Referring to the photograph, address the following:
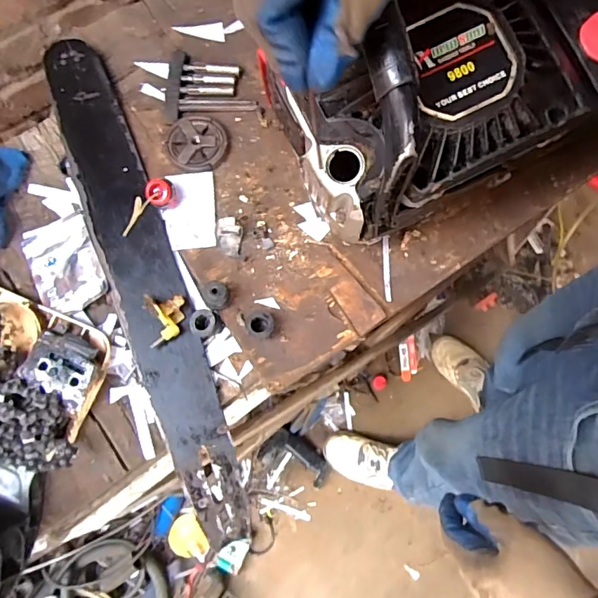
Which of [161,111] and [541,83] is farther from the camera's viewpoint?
[161,111]

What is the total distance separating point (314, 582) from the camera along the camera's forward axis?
3.598ft

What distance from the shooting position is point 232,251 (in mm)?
456

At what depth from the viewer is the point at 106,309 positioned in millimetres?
453

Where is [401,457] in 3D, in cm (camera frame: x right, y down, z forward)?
(22.2, 34.5, 100.9)

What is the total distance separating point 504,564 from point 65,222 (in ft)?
1.646

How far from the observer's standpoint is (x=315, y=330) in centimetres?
43.8

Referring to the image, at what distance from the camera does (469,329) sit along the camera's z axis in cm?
125.2

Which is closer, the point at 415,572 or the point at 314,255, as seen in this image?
the point at 314,255

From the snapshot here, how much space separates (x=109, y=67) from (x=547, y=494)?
66.6 centimetres

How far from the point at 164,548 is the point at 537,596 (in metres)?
0.990

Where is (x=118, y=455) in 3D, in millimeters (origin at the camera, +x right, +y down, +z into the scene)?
(-162, 141, 417)

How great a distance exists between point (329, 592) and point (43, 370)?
96.9 centimetres

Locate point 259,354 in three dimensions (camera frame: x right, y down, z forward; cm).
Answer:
(-3.7, 5.1, 43.2)

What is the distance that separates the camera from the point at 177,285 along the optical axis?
45.1 centimetres

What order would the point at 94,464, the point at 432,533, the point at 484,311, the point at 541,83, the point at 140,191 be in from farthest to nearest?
the point at 484,311, the point at 432,533, the point at 140,191, the point at 94,464, the point at 541,83

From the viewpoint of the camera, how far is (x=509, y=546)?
0.366 m

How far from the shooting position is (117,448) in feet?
1.374

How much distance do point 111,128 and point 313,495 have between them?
3.204ft

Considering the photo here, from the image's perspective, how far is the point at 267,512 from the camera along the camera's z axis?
114.6cm

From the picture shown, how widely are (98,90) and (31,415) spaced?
339mm

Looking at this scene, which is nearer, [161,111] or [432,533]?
[161,111]

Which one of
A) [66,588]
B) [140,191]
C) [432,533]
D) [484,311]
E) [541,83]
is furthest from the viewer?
[484,311]
